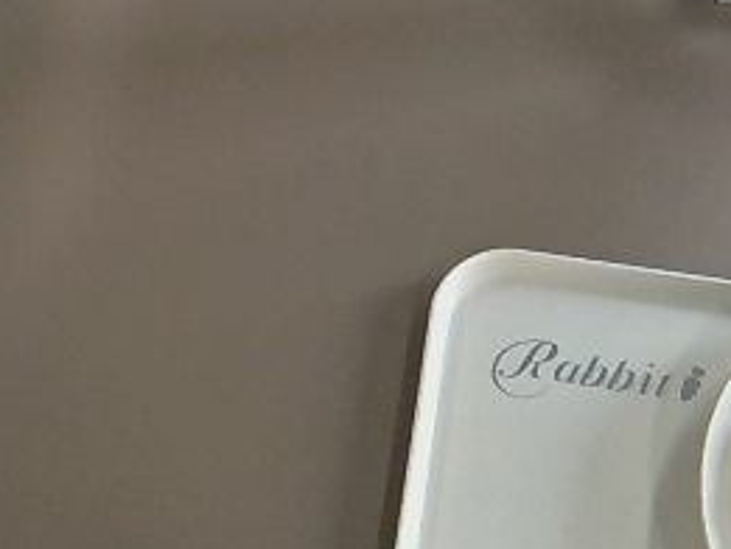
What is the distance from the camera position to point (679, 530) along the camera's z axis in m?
0.511

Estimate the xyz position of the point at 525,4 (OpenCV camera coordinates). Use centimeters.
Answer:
(7.6, -12.9, 63.3)

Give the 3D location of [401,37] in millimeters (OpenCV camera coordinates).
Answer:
(17, -111, 620)

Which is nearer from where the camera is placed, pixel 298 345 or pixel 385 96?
pixel 298 345

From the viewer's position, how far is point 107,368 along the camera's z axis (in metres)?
0.531

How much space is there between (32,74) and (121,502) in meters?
0.211

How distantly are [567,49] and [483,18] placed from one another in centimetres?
4.2

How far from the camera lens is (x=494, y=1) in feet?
2.077

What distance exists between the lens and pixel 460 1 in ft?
2.073

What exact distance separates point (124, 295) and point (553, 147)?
0.668 feet

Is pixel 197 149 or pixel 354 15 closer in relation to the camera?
pixel 197 149

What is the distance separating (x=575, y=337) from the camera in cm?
54.8

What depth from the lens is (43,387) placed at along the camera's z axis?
0.525 meters

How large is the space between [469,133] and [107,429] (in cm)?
21.1

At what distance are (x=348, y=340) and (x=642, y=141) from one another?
0.553ft

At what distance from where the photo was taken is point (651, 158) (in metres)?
0.595

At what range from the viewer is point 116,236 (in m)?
0.561

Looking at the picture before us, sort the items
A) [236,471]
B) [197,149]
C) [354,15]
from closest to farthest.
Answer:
[236,471] → [197,149] → [354,15]

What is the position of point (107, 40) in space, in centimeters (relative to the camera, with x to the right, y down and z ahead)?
(-12.0, -10.8, 60.9)

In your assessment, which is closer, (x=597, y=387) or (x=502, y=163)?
(x=597, y=387)

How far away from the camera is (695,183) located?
0.590m

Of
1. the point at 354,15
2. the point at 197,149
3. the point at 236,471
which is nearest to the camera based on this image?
the point at 236,471

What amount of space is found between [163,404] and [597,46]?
0.268m
